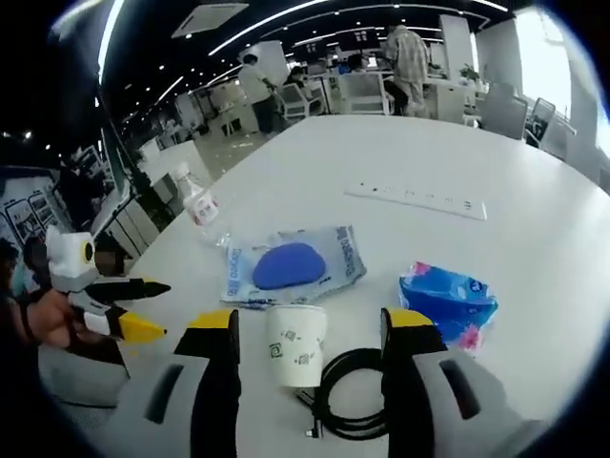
The depth at pixel <380, 84> is 1628 mm.
Pixel <172, 123> is farther from the camera than pixel <467, 294> by 3896 mm.
The estimated depth of pixel <213, 134> from the camera is 4740 mm.
